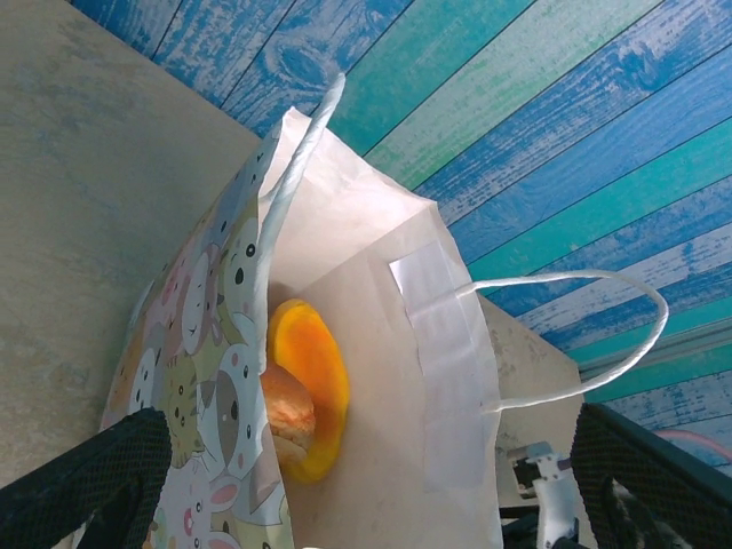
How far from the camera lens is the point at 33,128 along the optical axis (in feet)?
1.329

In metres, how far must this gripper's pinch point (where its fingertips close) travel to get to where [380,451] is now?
0.200

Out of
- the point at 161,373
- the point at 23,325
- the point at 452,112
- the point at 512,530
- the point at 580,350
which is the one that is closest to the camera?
the point at 161,373

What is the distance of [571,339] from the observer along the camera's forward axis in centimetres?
95.2

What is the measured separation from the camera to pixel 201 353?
195 millimetres

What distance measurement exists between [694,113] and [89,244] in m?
0.698

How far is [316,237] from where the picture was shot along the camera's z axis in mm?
309

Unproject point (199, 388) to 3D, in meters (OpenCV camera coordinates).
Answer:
(-0.073, 0.049, 0.192)

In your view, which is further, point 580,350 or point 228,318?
point 580,350

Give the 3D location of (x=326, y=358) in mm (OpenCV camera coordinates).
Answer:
(-30, 60, 320)

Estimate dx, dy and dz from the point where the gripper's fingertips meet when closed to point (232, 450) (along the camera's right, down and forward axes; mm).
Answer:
(-50, 31, 67)

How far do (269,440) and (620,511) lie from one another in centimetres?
10.7

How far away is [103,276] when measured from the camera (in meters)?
0.393

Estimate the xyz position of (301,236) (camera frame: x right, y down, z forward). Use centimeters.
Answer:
(-4.5, -2.6, 30.5)

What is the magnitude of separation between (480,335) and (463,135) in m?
0.413

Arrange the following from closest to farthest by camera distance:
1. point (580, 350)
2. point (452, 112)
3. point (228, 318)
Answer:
1. point (228, 318)
2. point (452, 112)
3. point (580, 350)

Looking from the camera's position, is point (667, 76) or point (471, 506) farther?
point (667, 76)

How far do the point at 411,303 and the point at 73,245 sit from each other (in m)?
0.303

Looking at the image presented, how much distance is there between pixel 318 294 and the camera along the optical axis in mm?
368

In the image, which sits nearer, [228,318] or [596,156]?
[228,318]

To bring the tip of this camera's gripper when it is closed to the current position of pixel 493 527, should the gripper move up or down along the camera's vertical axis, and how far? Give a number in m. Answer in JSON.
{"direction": "down", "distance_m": 0.085}

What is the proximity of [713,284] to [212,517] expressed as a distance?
2.992 ft

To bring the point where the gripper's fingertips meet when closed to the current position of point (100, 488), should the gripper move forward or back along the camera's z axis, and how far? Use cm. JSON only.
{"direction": "back", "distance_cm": 2.3}

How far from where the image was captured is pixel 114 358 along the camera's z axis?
1.217ft

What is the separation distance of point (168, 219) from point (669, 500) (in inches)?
18.80

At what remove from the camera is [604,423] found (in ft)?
0.271

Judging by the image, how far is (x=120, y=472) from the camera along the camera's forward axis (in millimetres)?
78
